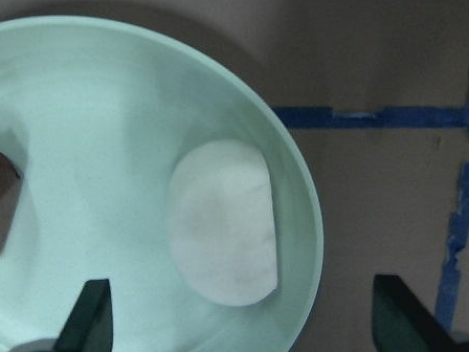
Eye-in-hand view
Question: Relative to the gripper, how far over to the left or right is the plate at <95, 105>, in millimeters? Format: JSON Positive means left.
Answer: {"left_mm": 58}

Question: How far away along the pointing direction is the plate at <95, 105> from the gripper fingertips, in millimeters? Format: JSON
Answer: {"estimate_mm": 52}

